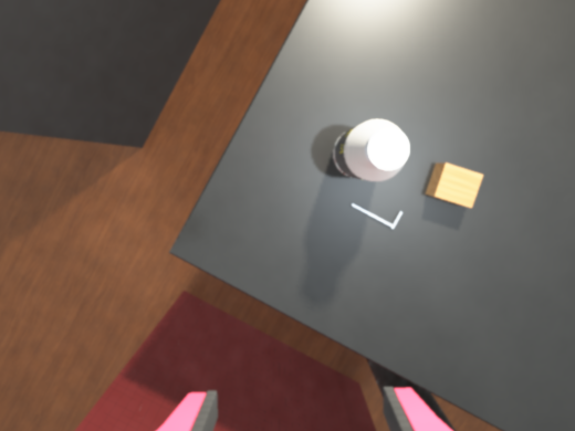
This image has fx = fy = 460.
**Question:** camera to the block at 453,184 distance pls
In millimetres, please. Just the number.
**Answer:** 444

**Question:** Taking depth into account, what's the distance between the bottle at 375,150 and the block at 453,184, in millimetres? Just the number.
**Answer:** 150

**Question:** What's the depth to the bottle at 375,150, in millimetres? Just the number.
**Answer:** 332

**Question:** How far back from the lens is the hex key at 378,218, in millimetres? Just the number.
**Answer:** 473

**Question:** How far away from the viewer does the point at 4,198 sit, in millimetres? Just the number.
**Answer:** 1270

